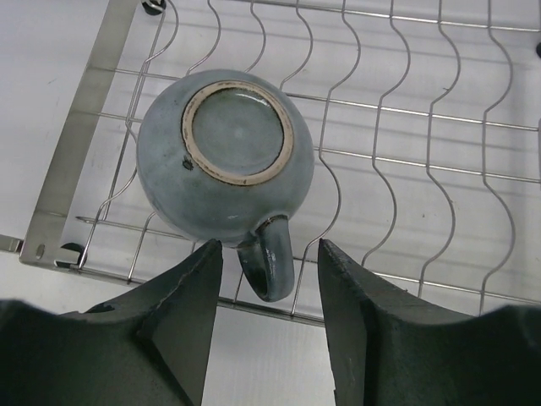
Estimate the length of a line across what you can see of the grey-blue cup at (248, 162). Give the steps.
Real span ≈ 8.4 cm
Edges: (190, 237), (294, 106)
Span in pixels = sqrt((294 - 190)^2 + (237 - 106)^2) = 167 px
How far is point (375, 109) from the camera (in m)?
0.297
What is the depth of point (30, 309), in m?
0.036
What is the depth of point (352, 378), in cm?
8.6
